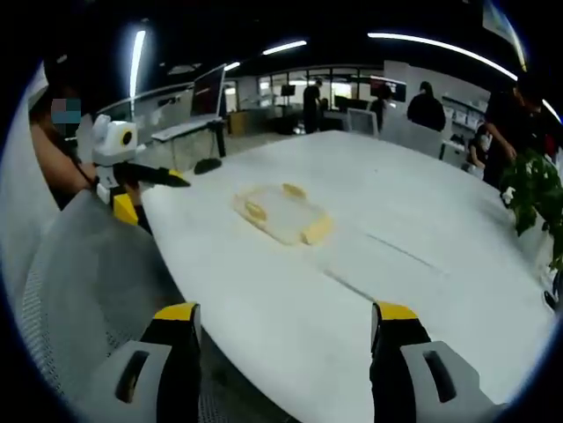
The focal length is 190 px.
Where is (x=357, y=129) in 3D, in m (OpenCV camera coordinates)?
(0.941, -1.118, 2.075)

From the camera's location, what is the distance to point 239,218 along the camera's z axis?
337 millimetres

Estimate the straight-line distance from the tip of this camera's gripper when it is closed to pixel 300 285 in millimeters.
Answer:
96

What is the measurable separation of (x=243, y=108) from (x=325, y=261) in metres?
5.83

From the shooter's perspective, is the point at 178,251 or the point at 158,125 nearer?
the point at 178,251

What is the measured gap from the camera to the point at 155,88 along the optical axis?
3412mm

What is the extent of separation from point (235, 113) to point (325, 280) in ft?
17.18

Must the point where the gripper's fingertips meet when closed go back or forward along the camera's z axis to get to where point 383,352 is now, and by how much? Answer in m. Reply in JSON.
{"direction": "back", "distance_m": 0.069}

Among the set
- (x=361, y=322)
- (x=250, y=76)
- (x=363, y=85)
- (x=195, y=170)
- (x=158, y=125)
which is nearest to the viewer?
(x=361, y=322)

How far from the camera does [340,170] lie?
525mm

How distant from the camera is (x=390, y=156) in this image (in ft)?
2.25

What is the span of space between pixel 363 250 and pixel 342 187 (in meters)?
0.21

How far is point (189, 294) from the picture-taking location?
0.20m

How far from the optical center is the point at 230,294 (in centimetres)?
20.7

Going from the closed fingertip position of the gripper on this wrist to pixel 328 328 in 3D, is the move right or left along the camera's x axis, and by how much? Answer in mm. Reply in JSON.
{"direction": "right", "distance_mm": 36}

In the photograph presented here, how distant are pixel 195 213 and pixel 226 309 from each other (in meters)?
0.23

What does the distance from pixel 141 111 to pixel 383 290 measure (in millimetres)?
6150

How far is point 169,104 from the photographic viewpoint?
3844 millimetres

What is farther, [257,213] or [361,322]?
[257,213]

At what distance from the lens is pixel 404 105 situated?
234.0 cm

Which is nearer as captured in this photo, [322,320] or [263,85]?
[322,320]

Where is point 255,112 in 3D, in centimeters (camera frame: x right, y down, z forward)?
(-78.4, -286.4, 448.7)

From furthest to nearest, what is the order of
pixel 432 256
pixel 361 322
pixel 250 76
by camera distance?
pixel 250 76 → pixel 432 256 → pixel 361 322

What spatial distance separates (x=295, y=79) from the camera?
4326 mm

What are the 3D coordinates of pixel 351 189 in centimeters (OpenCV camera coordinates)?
(16.1, -6.7, 42.4)

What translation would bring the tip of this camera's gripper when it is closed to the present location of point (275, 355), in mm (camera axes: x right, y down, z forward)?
(-20, 81, 19)

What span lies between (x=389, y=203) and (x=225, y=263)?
352mm
